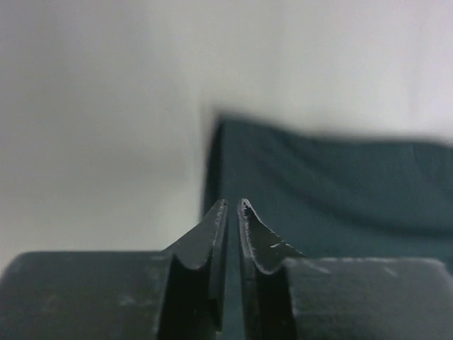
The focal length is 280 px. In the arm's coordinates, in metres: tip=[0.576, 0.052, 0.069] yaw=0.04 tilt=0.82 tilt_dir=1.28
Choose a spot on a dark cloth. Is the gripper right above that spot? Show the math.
Dark cloth: pixel (338, 198)
Going straight down, the gripper lands at: (213, 193)
Gap right in the picture ≈ 0.104 m
Gap up in the picture ≈ -0.011 m
Picture right, in the arm's axes = (cos(yaw), sin(yaw)) = (cos(0.04), sin(0.04)) = (0.999, 0.040)
Picture up, in the arm's axes = (-sin(yaw), cos(yaw)) = (-0.040, 0.999)
Move = gap right * picture right + gap up * picture up = 0.104 * (0.999, 0.040) + (-0.011) * (-0.040, 0.999) = (0.104, -0.007) m
New position = tip + move = (0.576, 0.052) + (0.104, -0.007) = (0.680, 0.045) m
Length of the move = sqrt(0.104^2 + (-0.007)^2) = 0.104 m
Lined up (within 0.02 m)? 0.104 >= 0.02, so no
